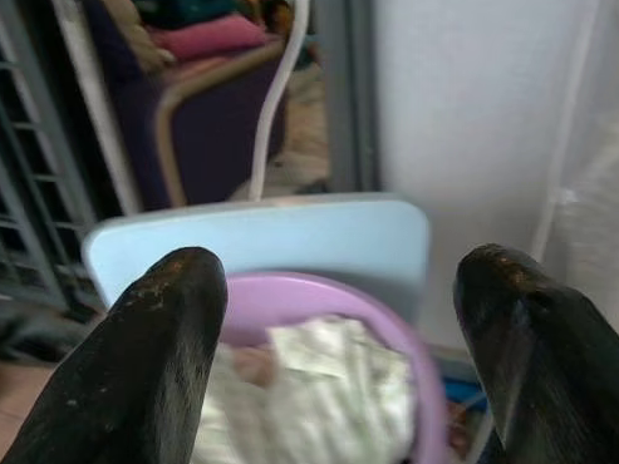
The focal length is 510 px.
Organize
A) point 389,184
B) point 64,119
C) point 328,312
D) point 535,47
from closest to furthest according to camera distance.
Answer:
point 328,312, point 535,47, point 389,184, point 64,119

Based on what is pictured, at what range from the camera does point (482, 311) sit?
3.63 inches

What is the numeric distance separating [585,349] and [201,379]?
0.201ft

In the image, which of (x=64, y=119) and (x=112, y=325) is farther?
(x=64, y=119)

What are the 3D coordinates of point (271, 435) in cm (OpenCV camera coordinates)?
(-3.0, 16.0, 39.3)

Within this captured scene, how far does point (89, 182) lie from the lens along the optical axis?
1.211 m

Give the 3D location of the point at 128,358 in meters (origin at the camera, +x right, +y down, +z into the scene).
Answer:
(-0.023, 0.016, 0.065)

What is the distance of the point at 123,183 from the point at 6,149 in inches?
10.58

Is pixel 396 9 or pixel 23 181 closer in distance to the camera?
pixel 396 9

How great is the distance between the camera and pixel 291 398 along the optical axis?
1.344ft

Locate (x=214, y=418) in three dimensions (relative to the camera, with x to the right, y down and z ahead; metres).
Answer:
(-0.077, 0.150, 0.404)

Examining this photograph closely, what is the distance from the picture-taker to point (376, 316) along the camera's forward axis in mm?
423

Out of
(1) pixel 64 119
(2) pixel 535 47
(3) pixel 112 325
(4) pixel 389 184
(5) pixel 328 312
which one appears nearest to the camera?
(3) pixel 112 325

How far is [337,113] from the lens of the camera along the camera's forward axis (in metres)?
0.806

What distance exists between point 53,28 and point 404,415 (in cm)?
112.4

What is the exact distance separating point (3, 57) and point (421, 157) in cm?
90.4

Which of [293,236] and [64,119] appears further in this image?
[64,119]

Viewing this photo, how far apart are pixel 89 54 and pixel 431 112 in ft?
2.663

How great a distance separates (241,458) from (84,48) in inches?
41.97

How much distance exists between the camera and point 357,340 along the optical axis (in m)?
0.434

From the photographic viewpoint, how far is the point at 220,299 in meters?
0.104

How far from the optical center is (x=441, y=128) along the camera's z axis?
807 mm

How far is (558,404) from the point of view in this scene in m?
0.066
